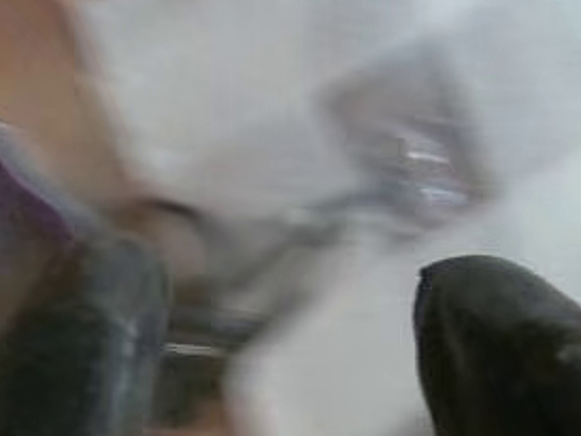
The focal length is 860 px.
Seen from the camera, the surface at column 511, row 103 lies at a depth of 161 mm.
Of the surface at column 575, row 354 and the surface at column 439, row 190, the one with the larger depth is the surface at column 439, row 190.
Along the camera's viewing axis, the surface at column 188, row 256 is 153 mm out.
The camera sees the surface at column 320, row 98 at a depth of 152 mm.
From the viewpoint of this photo, the surface at column 120, row 377 is 68 mm away.
Relative to the camera, the surface at column 7, row 373 sits at a depth of 66 mm.
